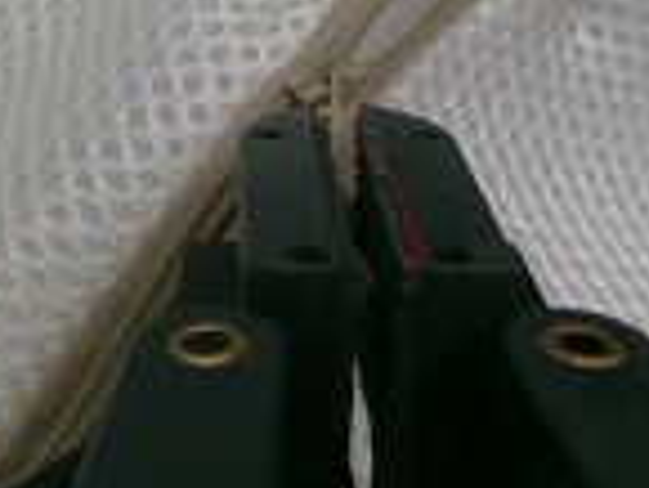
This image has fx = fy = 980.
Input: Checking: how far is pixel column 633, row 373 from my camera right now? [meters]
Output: Roughly 0.068 meters.
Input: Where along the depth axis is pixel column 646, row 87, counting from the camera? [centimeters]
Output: 17.6 centimeters or so.
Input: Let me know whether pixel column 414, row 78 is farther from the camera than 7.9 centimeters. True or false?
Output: true
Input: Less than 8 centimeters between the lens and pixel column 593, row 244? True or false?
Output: false
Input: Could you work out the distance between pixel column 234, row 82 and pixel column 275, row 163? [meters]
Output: 0.035 meters or so.
